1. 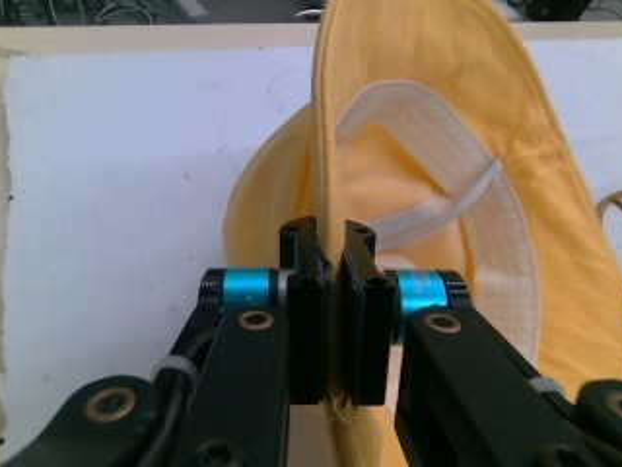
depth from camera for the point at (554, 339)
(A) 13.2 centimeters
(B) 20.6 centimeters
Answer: B
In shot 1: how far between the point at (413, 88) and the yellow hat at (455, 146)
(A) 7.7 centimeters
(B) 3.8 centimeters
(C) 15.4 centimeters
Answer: B
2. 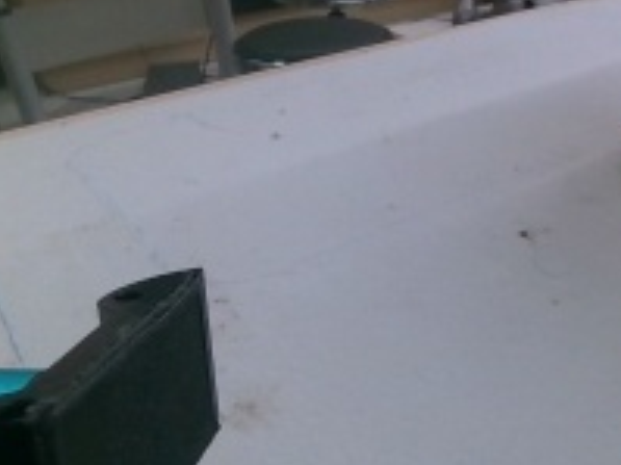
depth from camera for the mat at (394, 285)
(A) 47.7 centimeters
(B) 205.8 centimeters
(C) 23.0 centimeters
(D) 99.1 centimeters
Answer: C
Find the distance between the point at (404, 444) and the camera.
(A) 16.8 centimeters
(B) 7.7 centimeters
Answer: A
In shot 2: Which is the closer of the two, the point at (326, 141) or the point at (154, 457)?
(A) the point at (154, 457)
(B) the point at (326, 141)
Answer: A
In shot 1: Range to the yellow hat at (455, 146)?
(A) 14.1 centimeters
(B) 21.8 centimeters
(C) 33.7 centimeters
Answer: B
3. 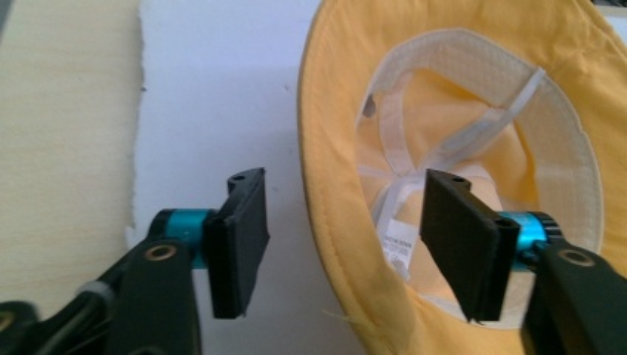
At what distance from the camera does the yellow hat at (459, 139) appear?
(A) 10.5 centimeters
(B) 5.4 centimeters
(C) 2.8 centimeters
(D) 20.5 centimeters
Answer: D
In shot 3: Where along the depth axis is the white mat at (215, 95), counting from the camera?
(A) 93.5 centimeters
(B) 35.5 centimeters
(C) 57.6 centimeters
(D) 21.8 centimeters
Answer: D
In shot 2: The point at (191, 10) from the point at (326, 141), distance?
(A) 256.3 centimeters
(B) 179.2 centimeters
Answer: B
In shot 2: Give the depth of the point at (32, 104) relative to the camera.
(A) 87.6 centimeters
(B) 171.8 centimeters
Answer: B
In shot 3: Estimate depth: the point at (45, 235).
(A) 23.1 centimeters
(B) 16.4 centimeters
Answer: B
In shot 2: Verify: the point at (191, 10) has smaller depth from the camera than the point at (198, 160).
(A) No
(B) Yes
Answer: A
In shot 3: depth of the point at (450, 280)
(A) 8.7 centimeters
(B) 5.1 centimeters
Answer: A
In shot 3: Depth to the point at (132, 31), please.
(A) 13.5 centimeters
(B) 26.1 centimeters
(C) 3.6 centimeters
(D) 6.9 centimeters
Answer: B
